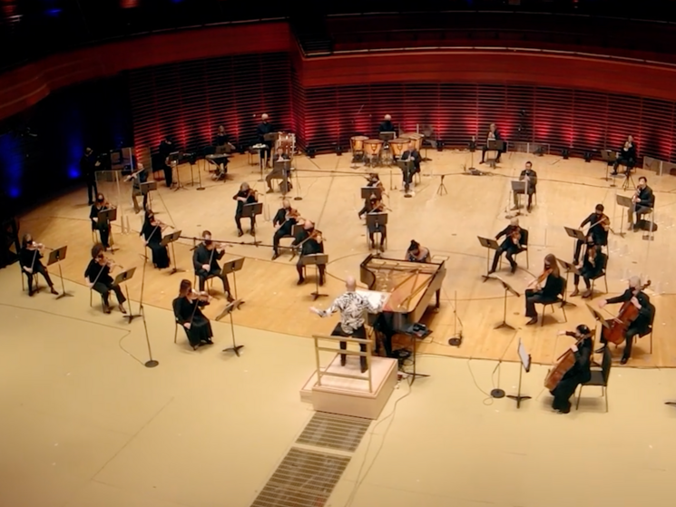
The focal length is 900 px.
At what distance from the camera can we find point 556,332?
42.6 feet

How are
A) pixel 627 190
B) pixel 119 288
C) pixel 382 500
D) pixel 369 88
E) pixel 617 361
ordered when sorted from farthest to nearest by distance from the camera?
pixel 369 88
pixel 627 190
pixel 119 288
pixel 617 361
pixel 382 500

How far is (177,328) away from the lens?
44.8 feet

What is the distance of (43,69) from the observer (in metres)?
18.7

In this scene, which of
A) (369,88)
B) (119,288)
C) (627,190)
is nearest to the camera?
(119,288)

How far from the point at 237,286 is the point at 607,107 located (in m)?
10.5

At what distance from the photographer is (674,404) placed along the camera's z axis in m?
10.8

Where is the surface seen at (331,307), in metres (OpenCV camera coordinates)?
(-0.07, 0.69, 11.73)

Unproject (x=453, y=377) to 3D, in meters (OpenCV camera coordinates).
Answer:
(1.53, 1.65, 11.84)

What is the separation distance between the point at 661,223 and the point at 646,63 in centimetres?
458

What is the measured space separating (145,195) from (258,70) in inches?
259

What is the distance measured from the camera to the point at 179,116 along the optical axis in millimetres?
22559

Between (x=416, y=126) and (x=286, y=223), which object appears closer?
(x=286, y=223)

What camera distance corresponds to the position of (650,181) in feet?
64.2

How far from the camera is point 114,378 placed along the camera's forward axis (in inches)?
491

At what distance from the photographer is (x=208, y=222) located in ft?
59.4

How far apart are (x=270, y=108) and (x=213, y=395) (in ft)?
42.3

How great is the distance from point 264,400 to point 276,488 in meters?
1.83

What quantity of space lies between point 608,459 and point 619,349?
256 cm

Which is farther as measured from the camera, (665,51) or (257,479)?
(665,51)

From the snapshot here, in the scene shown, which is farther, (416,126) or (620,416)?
(416,126)

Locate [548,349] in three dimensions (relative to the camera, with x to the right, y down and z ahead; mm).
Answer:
(2970, 1362, 12482)

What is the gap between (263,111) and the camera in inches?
923
